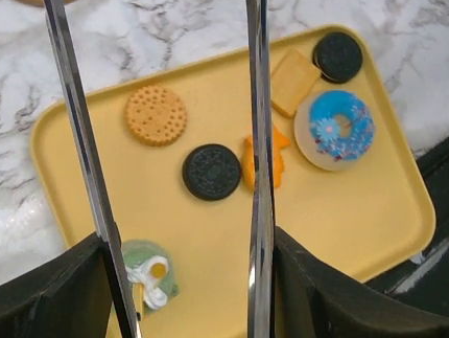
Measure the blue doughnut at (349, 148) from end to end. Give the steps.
Real span ≈ 6.0 cm
Edge pixels: (339, 91), (344, 160)
Span in the image = √((344 - 339)² + (160 - 91)²) = 69 px
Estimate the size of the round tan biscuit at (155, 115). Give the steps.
Real span ≈ 4.7 cm
Edge pixels: (125, 115), (186, 115)
Span in the image = 186 - 125 = 61 px
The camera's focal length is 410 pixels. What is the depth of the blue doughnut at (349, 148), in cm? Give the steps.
Distance = focal length · real span / span in the image = 410 · 6.0 / 69 = 35.7 cm
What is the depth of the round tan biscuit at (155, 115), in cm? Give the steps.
Distance = focal length · real span / span in the image = 410 · 4.7 / 61 = 31.6 cm
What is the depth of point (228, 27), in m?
0.36
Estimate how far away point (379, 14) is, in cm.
40.5
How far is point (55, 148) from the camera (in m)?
0.30
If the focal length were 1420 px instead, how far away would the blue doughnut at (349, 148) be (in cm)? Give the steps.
Distance = focal length · real span / span in the image = 1420 · 6.0 / 69 = 123.5 cm
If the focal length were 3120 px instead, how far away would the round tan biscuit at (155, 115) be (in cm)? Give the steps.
Distance = focal length · real span / span in the image = 3120 · 4.7 / 61 = 240.4 cm
